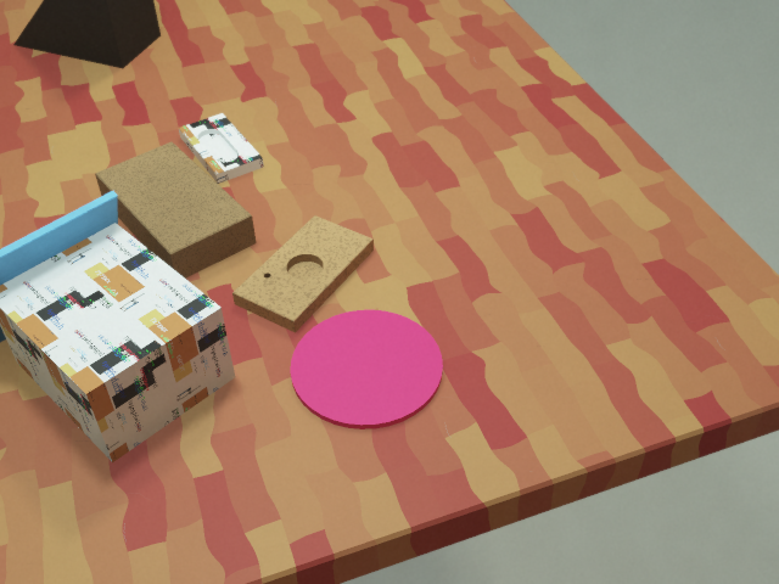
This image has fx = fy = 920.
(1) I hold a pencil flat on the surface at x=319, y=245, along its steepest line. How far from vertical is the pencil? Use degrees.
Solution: 90°
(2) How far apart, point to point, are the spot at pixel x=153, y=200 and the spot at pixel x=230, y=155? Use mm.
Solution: 92 mm
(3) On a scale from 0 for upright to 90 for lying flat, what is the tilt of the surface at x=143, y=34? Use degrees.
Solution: 0°
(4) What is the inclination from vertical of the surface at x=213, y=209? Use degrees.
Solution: 90°
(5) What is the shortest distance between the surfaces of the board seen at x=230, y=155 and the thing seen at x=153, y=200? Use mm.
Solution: 14 mm
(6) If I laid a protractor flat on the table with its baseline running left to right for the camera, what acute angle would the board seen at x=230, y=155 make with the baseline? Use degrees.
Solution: 58°
